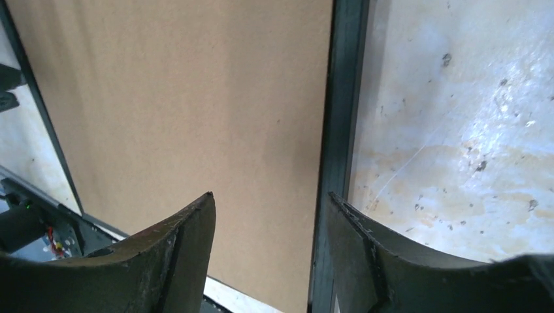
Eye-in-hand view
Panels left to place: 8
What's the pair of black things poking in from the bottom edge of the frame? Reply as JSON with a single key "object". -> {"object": "gripper fingers"}
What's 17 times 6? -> It's 102.
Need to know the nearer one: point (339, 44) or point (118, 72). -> Point (339, 44), I think.
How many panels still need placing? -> There are 8 panels left to place.
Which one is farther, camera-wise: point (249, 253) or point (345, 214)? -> Point (249, 253) sits farther back.
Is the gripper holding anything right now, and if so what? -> Nothing is visibly held; there is an open gap between the fingertips.
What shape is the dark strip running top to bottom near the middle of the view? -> It's a long, narrow, straight bar.
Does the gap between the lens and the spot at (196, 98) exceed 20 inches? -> No.
